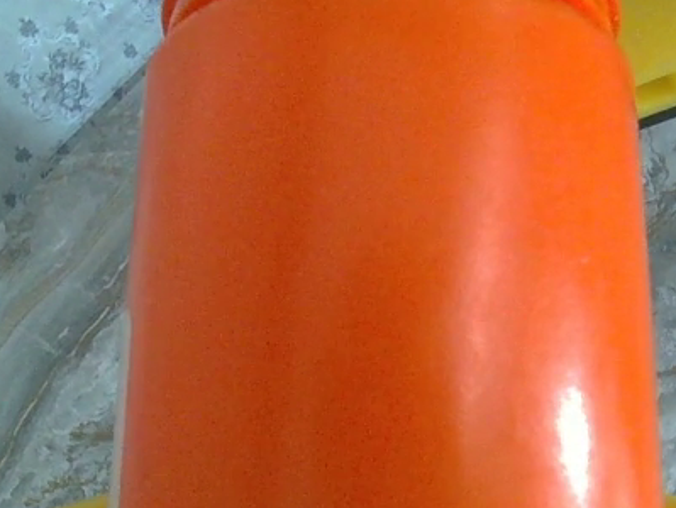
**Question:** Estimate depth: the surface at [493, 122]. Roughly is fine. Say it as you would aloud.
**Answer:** two inches

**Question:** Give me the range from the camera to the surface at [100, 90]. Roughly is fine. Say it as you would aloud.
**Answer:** twenty inches

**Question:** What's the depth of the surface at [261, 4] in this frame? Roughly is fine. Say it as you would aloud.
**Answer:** two inches

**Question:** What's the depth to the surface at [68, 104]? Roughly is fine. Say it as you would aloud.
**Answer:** twenty inches

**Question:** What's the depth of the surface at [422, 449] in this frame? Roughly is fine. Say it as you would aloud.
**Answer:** two inches

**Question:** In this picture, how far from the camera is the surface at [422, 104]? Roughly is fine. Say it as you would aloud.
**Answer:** two inches

